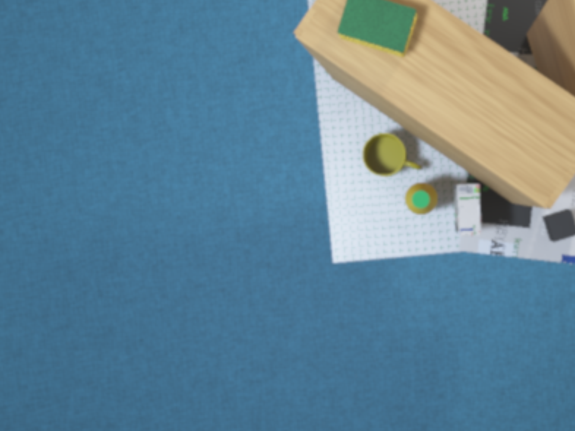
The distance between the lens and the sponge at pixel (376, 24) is 97 cm.
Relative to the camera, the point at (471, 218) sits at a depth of 123 cm.
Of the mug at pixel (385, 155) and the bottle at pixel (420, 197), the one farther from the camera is the mug.
